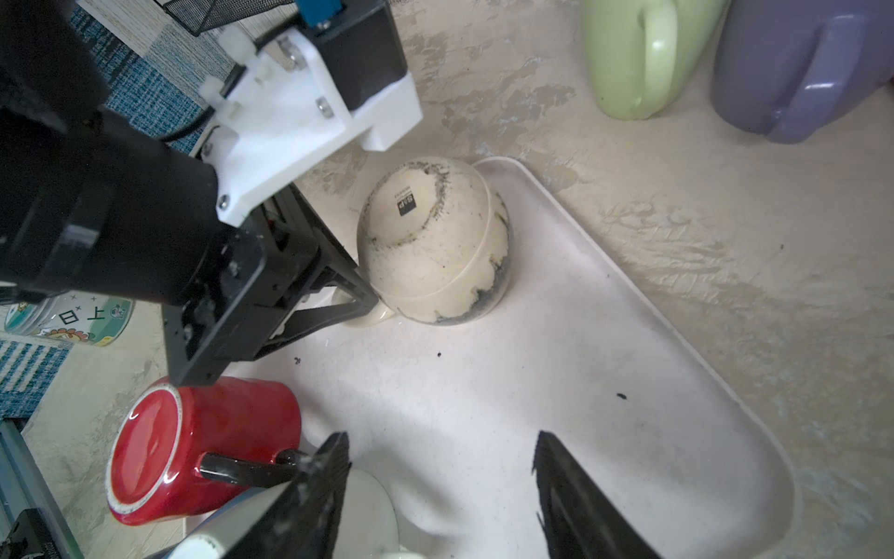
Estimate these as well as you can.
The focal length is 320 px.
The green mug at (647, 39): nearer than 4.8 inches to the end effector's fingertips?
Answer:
nope
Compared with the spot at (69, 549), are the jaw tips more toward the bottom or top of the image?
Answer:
top
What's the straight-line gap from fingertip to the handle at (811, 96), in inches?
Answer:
8.5
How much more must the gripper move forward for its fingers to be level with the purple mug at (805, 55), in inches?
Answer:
4.7
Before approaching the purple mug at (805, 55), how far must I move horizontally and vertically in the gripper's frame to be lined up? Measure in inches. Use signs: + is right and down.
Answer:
(7.1, -4.3)
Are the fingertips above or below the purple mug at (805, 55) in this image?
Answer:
below
